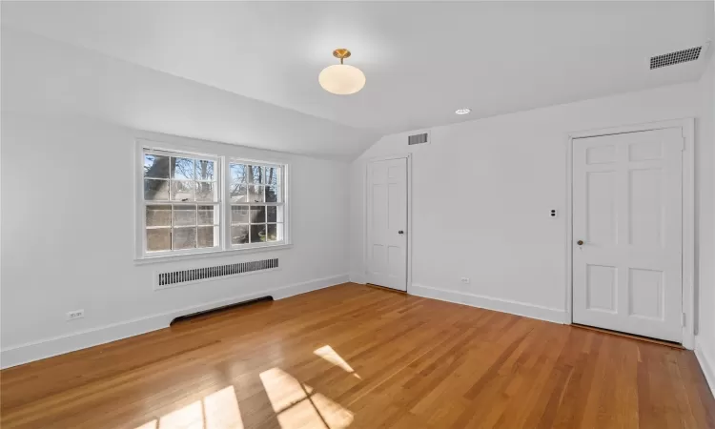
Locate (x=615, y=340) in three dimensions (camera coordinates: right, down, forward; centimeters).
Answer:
(272, 133, 344)

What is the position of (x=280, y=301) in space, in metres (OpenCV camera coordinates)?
(-1.17, 1.33, 4.98)

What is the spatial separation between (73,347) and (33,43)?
273 centimetres

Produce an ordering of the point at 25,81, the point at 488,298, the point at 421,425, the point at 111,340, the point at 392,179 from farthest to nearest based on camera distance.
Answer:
the point at 392,179, the point at 488,298, the point at 111,340, the point at 25,81, the point at 421,425

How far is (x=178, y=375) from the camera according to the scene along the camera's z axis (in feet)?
9.02

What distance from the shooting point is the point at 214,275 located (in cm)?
440

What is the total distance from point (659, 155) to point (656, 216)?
0.64m

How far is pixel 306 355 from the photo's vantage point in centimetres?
313

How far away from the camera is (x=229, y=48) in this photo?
247 cm

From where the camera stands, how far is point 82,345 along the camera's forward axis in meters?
3.27

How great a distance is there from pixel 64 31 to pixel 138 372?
8.76ft

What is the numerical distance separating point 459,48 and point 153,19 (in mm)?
2118

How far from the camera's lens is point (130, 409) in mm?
2264

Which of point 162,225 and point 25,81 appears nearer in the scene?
point 25,81

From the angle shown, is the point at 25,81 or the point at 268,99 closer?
the point at 25,81

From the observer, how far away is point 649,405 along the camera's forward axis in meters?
2.31

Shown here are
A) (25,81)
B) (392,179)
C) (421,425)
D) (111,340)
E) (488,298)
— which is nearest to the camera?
(421,425)

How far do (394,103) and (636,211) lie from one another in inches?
114

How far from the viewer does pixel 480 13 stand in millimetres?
2066

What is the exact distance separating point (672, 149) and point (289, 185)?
4.78 meters

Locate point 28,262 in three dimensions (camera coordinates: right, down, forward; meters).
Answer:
(-3.03, 0.44, 3.00)

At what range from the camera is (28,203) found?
2988 millimetres

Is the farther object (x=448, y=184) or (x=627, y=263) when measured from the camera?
(x=448, y=184)
